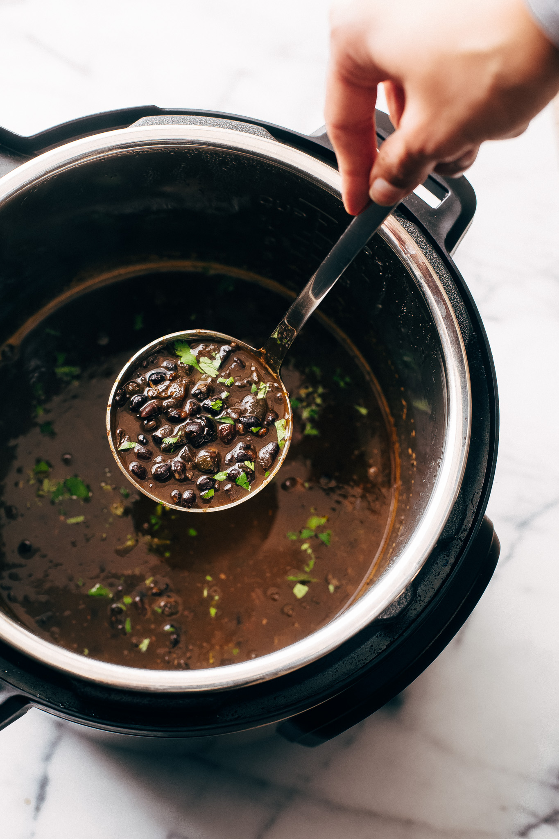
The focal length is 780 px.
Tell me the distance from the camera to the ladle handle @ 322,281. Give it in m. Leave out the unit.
0.373
